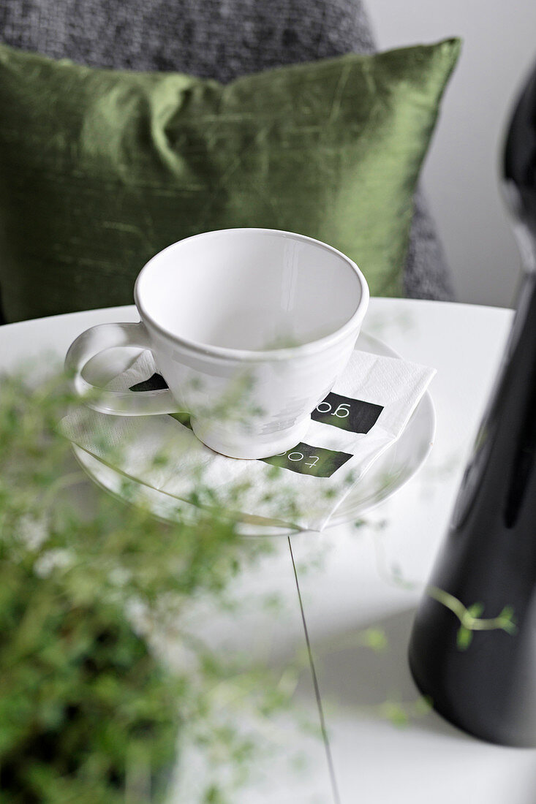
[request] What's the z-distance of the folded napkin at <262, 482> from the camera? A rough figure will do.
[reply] 493 mm
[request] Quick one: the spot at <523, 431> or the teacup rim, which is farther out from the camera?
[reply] the teacup rim
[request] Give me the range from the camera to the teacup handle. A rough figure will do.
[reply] 525 mm
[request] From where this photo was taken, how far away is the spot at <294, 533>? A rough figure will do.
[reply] 479 mm
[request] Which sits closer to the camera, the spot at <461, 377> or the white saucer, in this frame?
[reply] the white saucer
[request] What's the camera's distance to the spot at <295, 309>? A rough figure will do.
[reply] 550 mm
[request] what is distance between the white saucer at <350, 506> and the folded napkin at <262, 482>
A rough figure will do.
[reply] 40 mm
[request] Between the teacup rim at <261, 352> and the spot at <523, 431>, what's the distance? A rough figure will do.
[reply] 133 mm
